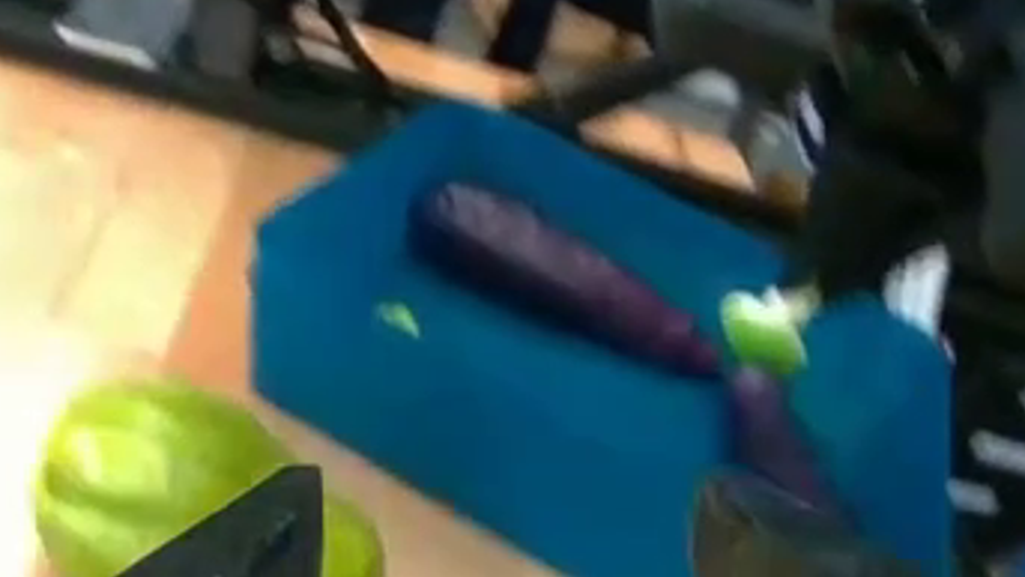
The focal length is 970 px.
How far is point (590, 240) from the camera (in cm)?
47.6
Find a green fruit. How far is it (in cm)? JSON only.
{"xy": [162, 449], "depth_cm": 26.1}
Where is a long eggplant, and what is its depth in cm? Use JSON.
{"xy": [482, 237], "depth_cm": 45.2}
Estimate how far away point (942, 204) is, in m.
0.257
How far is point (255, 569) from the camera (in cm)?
7.7
